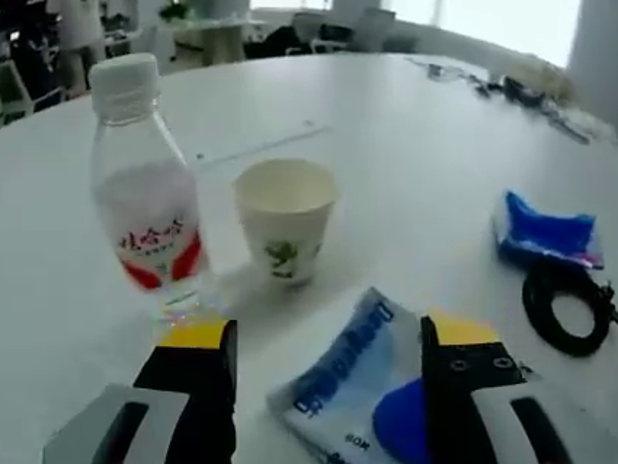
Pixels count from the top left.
If each half of the frame held a separate inventory, which half's inventory, right or left, would contain the blue pouch?
right

A box must be placed so both the paper cup and the blue pouch are to its right in the image. Which one should it sit just beside, the paper cup or the blue pouch?
the paper cup

